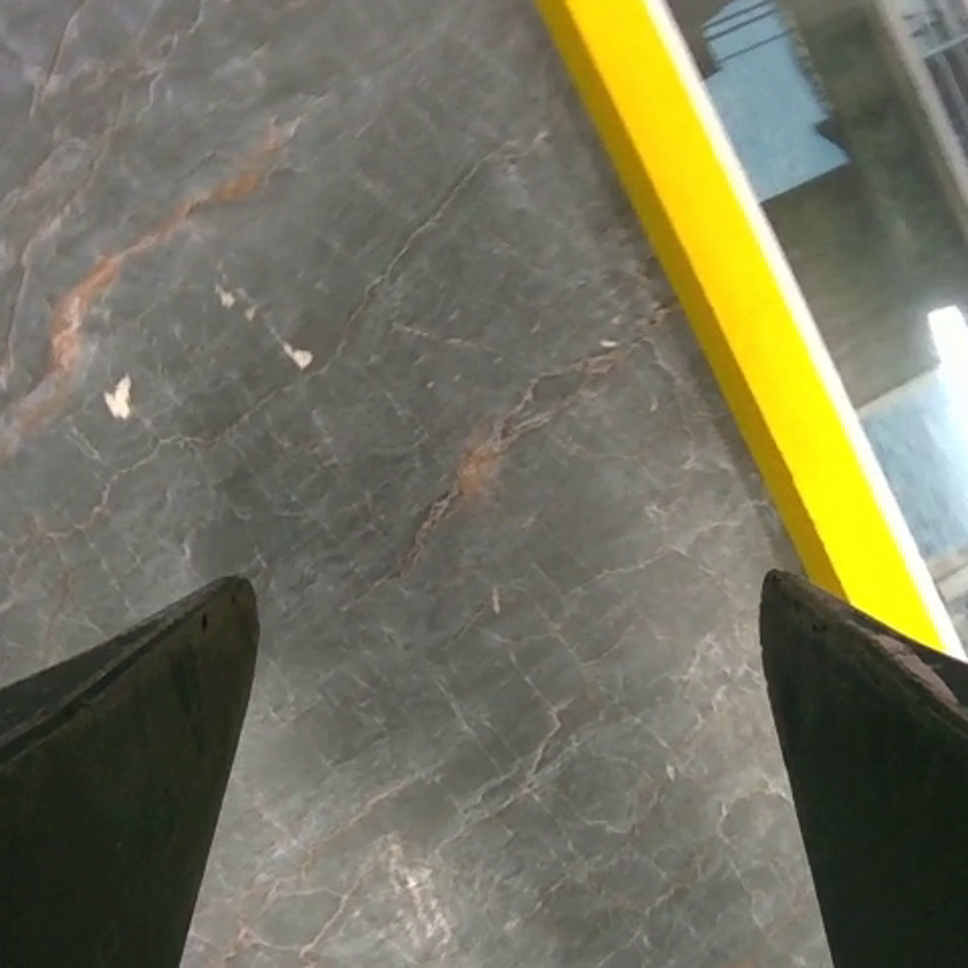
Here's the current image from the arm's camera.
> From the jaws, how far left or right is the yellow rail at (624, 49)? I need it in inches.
From here, 1.3 in to the right.
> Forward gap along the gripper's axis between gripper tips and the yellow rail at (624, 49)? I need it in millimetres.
Around 157 mm forward.
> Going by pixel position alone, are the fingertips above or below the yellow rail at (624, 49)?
In the photo, the fingertips are below the yellow rail at (624, 49).
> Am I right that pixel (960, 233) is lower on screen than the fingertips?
No.
